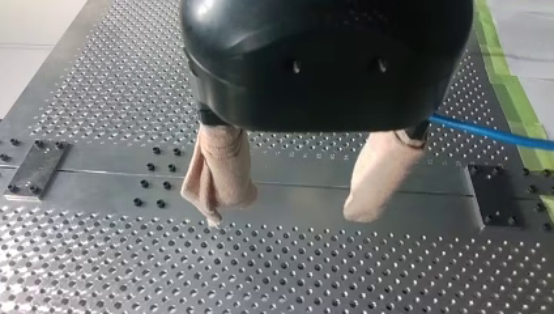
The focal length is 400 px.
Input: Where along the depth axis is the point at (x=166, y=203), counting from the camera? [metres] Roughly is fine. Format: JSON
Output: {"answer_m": 0.53}
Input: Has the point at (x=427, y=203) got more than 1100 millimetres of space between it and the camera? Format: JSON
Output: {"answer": false}
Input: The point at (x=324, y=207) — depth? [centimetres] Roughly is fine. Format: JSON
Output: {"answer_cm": 53}
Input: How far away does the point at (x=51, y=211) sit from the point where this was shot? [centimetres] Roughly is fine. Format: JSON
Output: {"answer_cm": 52}
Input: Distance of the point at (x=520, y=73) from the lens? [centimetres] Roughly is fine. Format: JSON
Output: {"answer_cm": 71}
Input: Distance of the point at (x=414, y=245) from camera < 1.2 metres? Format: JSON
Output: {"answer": true}
